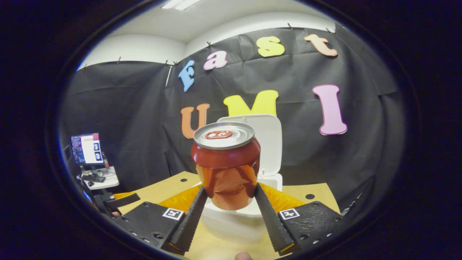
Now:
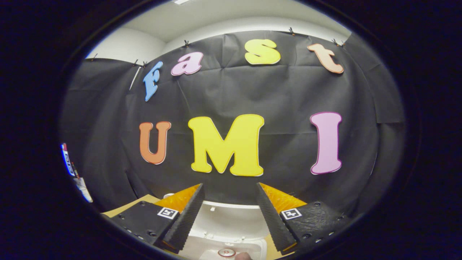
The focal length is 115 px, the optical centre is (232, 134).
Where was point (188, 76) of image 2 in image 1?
[218, 69]
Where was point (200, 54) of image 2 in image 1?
[224, 52]
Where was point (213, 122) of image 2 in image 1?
[241, 98]
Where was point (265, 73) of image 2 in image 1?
[275, 62]
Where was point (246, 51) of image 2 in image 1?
[258, 47]
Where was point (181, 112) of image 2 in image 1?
[217, 95]
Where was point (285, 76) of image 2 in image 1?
[290, 62]
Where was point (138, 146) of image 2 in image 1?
[180, 126]
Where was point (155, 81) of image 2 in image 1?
[190, 76]
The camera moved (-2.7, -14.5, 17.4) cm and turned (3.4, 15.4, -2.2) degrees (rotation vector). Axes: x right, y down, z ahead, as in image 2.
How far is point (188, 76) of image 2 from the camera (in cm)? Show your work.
In image 1: (218, 69)
Lens distortion: too large to triangulate
Depth ~ 54.9 cm
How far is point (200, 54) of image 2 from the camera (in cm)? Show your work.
In image 1: (224, 52)
Lens distortion: too large to triangulate
Depth ~ 54.3 cm
